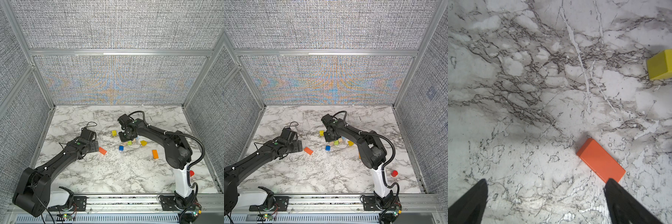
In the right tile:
Distance from the end of the fingers to the orange brick at 600,160, please.
[A] 4.0 inches
[B] 8.6 inches
[A]
